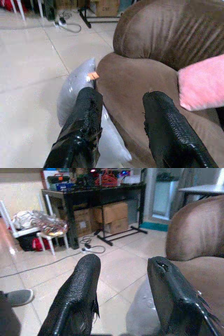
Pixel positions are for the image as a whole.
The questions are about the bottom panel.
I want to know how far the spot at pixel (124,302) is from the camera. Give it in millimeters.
1071
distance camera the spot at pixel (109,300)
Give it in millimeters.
1093
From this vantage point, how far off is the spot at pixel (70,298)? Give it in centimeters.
5.8
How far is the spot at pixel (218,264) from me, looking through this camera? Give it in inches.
32.3
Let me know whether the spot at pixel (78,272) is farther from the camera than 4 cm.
yes
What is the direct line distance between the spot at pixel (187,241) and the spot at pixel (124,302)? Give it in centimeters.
61.1
